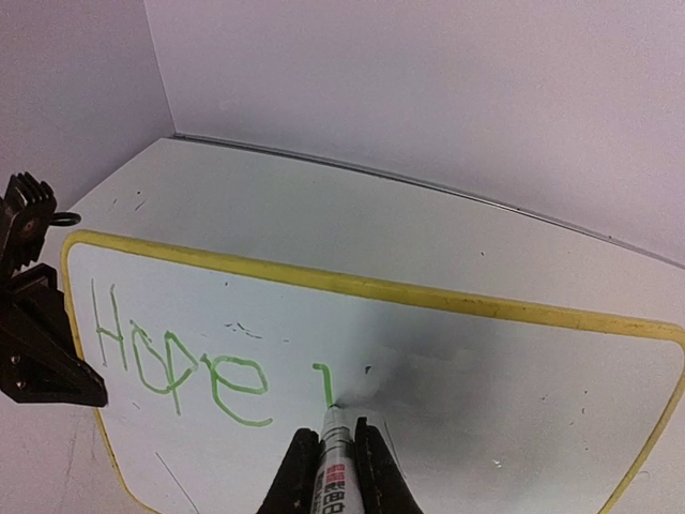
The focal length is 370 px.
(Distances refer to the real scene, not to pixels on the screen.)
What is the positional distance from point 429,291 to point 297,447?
0.066m

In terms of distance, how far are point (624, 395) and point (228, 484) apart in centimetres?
20.3

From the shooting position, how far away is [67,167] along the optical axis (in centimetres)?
52.2

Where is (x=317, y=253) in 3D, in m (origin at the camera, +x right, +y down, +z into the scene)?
(-0.021, -0.007, 0.425)

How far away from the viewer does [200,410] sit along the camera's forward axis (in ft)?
0.529

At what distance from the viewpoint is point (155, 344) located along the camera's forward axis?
155 mm

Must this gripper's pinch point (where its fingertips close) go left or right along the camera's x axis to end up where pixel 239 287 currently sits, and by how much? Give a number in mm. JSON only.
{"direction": "left", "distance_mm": 38}

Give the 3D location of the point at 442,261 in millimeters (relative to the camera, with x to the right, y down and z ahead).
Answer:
(122, 3, 408)

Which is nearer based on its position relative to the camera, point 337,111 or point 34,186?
point 34,186

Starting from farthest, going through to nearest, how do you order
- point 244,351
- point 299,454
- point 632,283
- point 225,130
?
point 225,130
point 632,283
point 244,351
point 299,454

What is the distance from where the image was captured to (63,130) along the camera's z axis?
1.606 ft

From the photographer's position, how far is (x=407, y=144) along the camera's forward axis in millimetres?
520

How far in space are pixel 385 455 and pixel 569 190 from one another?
502 millimetres

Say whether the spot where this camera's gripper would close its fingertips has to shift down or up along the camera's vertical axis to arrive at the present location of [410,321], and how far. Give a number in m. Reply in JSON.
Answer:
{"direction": "up", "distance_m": 0.030}

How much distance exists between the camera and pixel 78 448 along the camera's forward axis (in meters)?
0.258

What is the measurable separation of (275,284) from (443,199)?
0.407 metres

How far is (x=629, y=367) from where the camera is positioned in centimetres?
10.8

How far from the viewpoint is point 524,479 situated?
0.438 ft

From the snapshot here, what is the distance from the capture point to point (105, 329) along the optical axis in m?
0.162

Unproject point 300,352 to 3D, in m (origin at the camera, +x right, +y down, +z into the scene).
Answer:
(-0.013, 0.036, 0.137)

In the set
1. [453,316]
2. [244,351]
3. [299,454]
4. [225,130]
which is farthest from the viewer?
[225,130]

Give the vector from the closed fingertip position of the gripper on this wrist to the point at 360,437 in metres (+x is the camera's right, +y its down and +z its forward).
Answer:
(0.004, -0.006, -0.007)

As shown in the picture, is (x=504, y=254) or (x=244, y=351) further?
(x=504, y=254)

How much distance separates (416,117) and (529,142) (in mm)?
160

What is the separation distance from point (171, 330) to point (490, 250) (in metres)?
0.375

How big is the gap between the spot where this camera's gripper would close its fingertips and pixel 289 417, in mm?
61

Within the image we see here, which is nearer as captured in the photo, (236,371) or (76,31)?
(236,371)
